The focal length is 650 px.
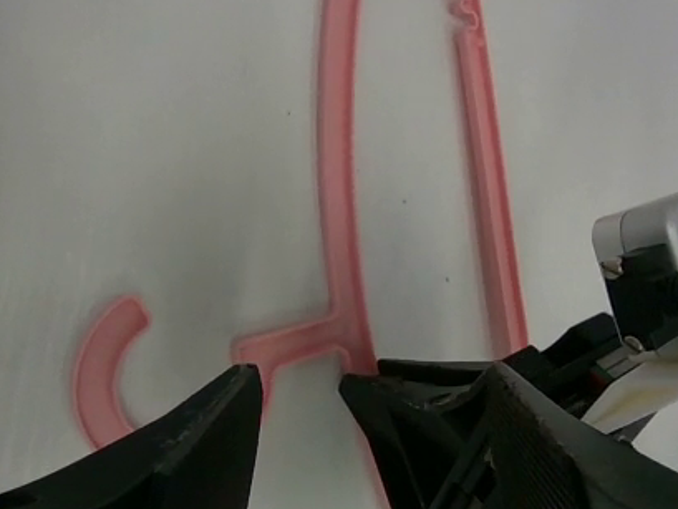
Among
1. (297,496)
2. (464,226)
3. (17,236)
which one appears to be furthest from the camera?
(464,226)

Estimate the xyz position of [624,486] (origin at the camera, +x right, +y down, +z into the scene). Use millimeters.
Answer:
(35, 28, 75)

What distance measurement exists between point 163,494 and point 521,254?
309 millimetres

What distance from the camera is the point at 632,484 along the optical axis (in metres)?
0.076

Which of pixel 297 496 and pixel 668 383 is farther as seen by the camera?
pixel 297 496

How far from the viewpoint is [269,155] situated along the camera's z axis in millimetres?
278

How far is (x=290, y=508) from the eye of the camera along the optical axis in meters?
0.277

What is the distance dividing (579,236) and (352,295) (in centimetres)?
17.3

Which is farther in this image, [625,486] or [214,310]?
[214,310]

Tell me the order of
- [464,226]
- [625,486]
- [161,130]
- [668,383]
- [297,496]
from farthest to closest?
[464,226] > [297,496] > [161,130] > [668,383] > [625,486]

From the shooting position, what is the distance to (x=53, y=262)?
0.230 m

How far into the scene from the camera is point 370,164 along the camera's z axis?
0.307m

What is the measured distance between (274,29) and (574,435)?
231 mm

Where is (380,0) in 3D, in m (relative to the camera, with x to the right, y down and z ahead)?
(0.020, -0.120, 0.313)

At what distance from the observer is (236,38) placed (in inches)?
10.68

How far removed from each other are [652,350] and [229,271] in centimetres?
16.5

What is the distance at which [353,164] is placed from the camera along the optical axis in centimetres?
30.2

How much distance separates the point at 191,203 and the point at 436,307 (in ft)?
0.446

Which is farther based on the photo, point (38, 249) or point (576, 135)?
point (576, 135)

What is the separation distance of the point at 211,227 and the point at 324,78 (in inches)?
3.42

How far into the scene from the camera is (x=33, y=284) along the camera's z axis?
22.6 cm

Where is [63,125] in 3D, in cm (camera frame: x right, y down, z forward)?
(-9.7, -4.5, 23.4)

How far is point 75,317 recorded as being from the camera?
232 mm
